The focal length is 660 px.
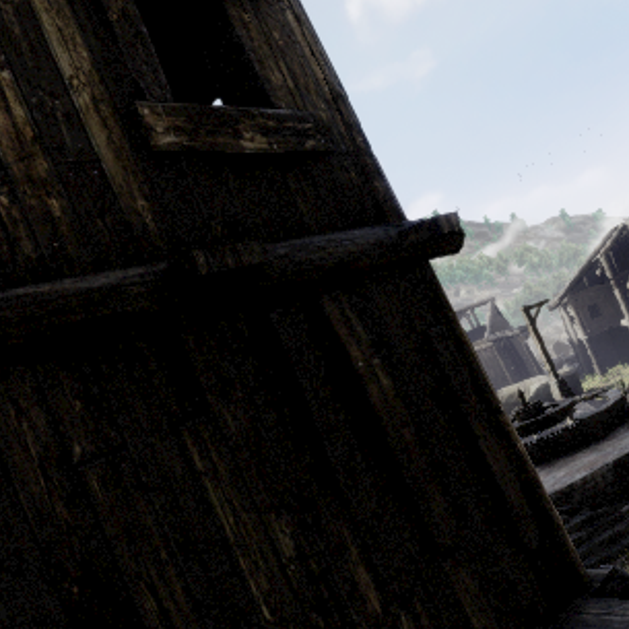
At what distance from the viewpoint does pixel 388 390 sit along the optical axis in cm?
395

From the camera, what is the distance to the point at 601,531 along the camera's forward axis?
15245 millimetres

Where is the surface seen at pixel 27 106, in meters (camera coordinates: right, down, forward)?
(-1.41, -1.03, 3.34)

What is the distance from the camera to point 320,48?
195 inches

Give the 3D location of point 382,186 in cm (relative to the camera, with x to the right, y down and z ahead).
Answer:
(50, -91, 474)

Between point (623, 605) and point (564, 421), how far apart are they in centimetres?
1932

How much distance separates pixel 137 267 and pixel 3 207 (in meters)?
0.64

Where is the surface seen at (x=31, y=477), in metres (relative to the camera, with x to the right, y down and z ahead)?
(-1.12, 0.65, 2.65)

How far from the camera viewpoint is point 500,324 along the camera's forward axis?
2095 inches

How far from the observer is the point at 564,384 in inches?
1139

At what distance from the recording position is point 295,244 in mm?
3932

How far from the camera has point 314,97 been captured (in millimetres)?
4692

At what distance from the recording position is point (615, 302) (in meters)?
43.4

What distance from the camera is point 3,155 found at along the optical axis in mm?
3167
